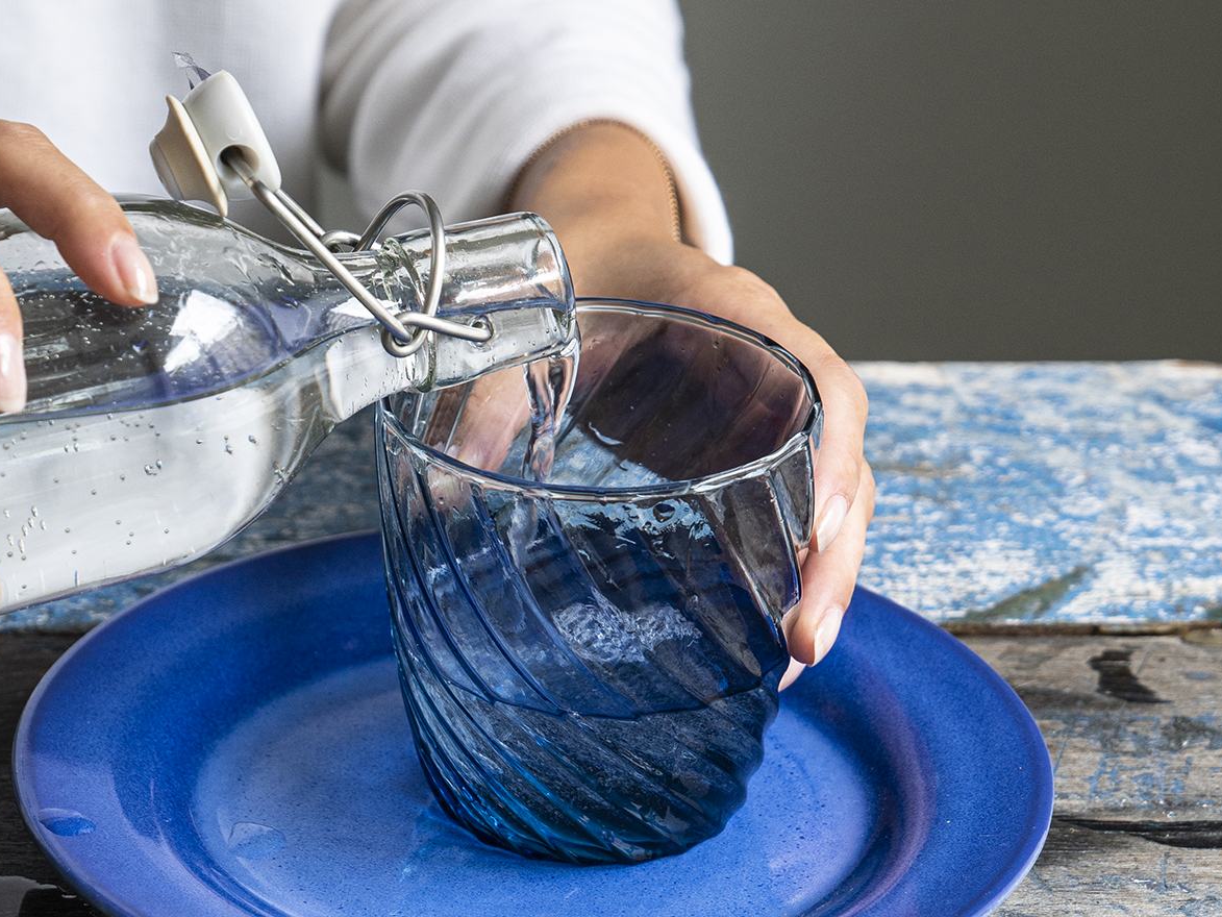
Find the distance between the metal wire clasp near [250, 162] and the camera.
43.0 cm
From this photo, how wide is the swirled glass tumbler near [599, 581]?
8.2 cm
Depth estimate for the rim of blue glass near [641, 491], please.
41.9 cm
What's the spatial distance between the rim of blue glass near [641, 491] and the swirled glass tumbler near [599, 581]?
3.2 cm
